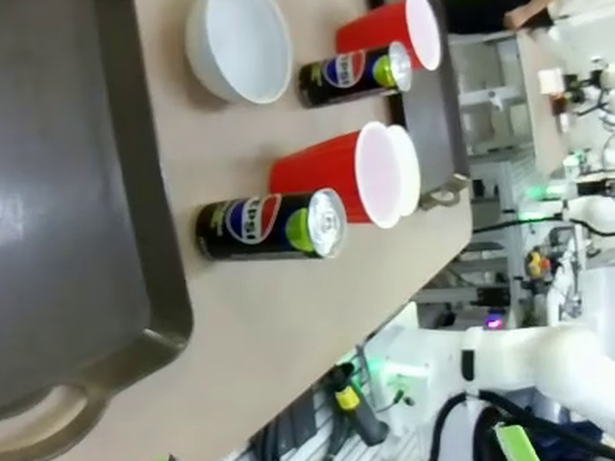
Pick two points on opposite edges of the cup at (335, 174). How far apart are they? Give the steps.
Real size ≈ 7.8 cm
Endpoints: (323, 142), (354, 222)
Size in pixels = √((354 - 323)² + (222 - 142)²) = 86 px
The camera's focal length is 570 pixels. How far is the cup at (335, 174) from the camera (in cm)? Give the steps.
Depth = focal length · real size / size in pixels = 570 · 7.8 / 86 = 51.7 cm
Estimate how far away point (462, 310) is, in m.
3.08
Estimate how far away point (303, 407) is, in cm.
80.0
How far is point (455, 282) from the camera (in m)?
2.92
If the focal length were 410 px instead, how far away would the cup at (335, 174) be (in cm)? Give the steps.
Depth = focal length · real size / size in pixels = 410 · 7.8 / 86 = 37.2 cm
